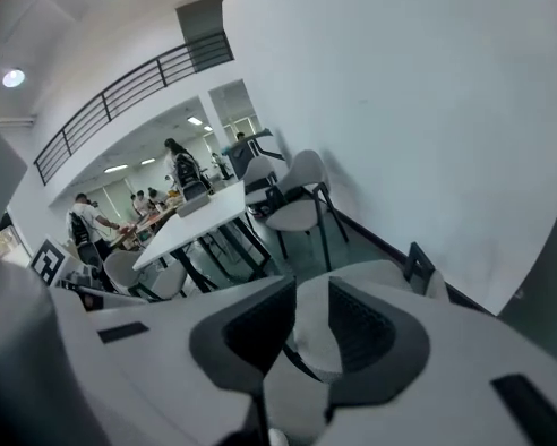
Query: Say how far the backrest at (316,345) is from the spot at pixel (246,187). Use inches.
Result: 75.4
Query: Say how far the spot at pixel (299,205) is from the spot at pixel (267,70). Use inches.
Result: 61.5
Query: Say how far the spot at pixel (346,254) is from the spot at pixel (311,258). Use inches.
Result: 11.6
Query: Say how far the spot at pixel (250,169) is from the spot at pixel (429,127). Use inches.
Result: 75.0
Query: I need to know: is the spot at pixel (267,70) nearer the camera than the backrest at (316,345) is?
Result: no
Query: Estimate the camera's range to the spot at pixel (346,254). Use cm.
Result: 126.5
